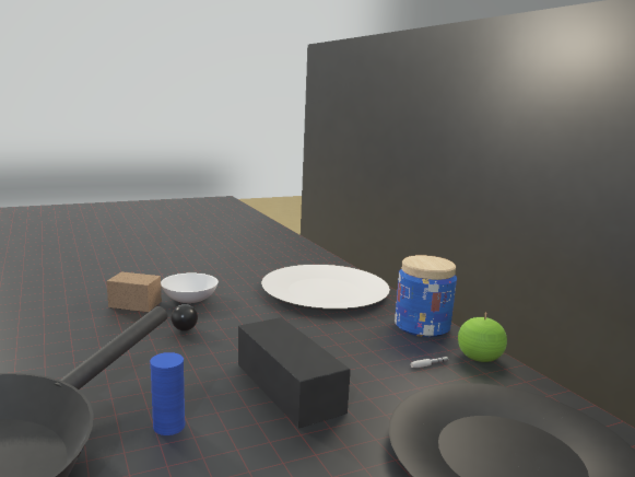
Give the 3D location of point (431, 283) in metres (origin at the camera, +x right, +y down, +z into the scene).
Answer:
(0.166, 0.067, 0.815)

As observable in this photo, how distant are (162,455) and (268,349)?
171mm

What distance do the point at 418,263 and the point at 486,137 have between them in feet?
1.523

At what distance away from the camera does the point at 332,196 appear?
1.806 meters

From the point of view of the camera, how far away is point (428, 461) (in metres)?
0.539

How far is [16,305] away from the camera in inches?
34.35

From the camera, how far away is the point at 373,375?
717mm

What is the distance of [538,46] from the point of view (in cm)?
105.2

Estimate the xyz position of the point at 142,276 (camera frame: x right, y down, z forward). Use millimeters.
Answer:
(-295, 64, 903)

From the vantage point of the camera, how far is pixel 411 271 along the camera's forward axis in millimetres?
828

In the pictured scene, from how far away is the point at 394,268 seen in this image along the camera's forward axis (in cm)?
152.3

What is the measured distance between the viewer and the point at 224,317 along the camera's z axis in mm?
872

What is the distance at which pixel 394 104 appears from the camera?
57.75 inches

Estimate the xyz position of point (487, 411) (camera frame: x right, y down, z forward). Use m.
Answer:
(0.195, 0.200, 0.640)

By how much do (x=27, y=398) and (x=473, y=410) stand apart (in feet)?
1.641
